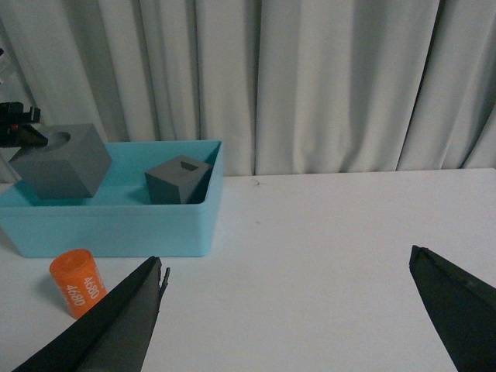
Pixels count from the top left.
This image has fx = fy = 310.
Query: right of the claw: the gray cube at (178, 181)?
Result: no
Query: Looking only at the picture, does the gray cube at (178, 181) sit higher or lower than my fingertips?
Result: higher
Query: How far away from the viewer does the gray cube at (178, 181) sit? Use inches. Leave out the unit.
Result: 20.4
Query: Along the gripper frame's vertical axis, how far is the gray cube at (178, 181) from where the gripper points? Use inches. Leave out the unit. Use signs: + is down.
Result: 7.0
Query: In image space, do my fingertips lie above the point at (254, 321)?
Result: yes
